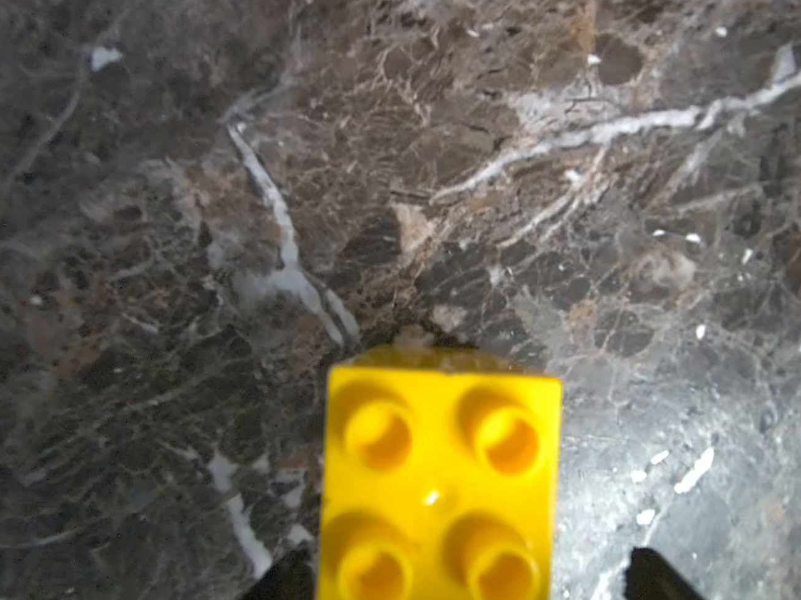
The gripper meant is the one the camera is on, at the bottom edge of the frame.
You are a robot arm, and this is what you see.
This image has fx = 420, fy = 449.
Input: Estimate the distance between the fingertips and the tall yellow lego brick at <441, 428>. Answer in cm. Round it. Say it as you would aloud.
Output: six centimetres
